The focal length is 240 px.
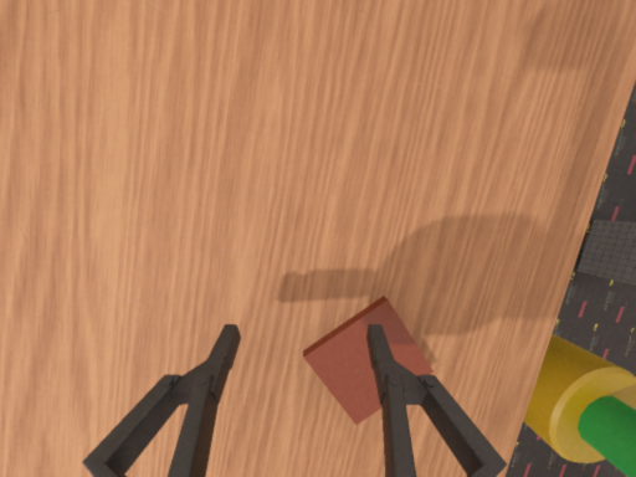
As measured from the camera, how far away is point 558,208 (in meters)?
0.185

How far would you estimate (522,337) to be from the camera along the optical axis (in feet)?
0.653

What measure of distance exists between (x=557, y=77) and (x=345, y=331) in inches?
9.12

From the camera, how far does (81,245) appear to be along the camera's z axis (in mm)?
147

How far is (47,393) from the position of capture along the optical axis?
0.519ft

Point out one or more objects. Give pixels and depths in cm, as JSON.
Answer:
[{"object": "tile", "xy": [352, 359], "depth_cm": 17.4}]

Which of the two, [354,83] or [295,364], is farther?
[295,364]

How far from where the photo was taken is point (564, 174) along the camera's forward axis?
0.181 meters

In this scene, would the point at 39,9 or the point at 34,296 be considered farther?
the point at 34,296

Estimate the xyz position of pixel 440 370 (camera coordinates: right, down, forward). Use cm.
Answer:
(9.9, 10.7, 19.4)

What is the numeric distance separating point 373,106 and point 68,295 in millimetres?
227

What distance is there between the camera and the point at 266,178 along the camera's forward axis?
6.09 inches

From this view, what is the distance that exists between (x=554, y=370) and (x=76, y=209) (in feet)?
1.229

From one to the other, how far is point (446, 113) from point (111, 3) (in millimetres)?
207

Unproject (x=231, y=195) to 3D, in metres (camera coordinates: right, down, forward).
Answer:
(-0.055, -0.027, 0.154)

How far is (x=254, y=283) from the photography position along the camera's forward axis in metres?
0.164

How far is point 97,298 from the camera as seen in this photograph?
15.3 centimetres
